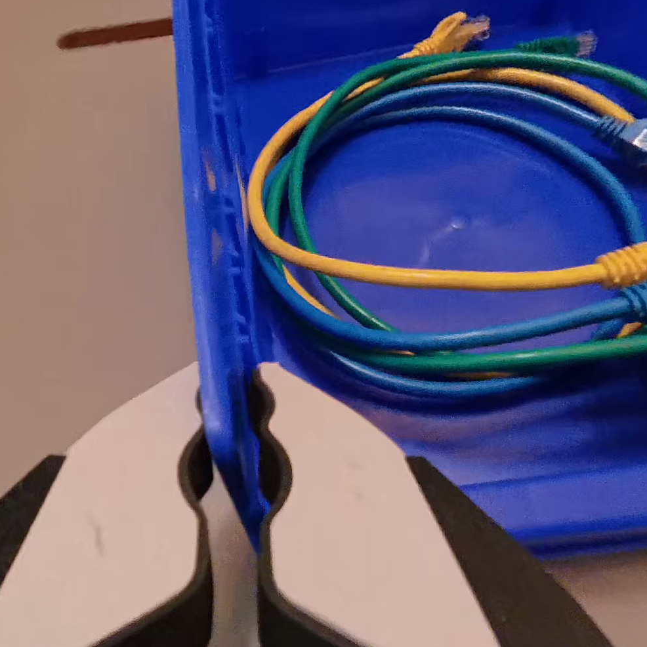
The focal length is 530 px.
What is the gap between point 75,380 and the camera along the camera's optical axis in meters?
0.217

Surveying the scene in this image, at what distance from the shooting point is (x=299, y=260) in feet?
0.647

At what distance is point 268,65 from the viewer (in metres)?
0.323

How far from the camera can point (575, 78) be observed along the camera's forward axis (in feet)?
1.045

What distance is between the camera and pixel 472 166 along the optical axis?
0.284 m

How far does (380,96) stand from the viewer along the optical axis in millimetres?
293

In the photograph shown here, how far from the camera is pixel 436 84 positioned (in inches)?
11.55

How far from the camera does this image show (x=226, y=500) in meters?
0.188

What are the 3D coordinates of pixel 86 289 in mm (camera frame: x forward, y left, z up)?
(245, 117, 15)

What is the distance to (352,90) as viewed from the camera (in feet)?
0.910
